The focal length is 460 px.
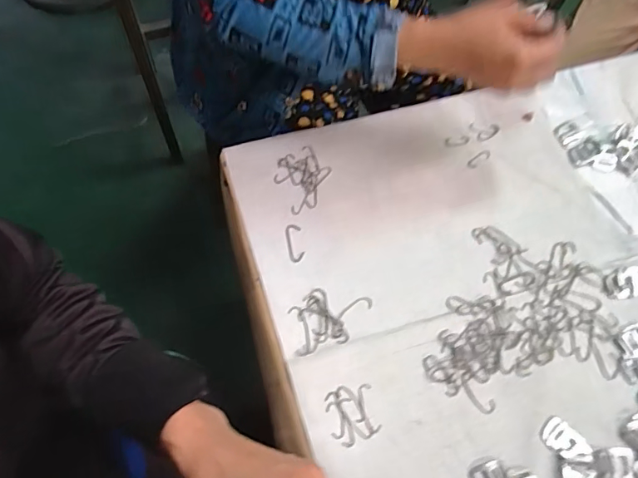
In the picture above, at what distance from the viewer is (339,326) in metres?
0.465

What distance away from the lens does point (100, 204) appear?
139.6 centimetres

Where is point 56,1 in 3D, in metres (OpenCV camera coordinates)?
(-1.007, -0.913, 1.737)

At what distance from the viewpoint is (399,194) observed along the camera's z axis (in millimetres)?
528

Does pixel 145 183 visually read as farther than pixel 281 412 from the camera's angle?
Yes

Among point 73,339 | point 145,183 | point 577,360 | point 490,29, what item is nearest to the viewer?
point 73,339

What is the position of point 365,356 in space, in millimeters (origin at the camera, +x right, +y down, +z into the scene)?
(45, 115, 456)

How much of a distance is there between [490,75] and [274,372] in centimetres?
34.8

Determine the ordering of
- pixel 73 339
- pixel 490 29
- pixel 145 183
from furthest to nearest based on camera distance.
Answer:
pixel 145 183 > pixel 490 29 > pixel 73 339

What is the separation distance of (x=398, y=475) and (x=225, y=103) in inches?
22.42

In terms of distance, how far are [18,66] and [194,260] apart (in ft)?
3.576

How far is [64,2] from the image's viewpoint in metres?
1.730

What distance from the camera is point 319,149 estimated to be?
54.4 cm

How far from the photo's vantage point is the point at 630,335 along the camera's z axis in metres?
0.490

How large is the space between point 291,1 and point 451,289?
1.063ft

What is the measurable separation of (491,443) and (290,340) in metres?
0.208

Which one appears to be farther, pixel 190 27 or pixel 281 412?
pixel 190 27

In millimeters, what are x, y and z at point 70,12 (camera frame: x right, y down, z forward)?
(-959, -875, 1746)

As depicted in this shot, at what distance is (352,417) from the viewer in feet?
1.420

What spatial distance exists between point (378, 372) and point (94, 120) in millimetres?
1437

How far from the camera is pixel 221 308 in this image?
1030mm

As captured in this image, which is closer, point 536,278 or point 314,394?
point 314,394

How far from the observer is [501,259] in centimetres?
51.3
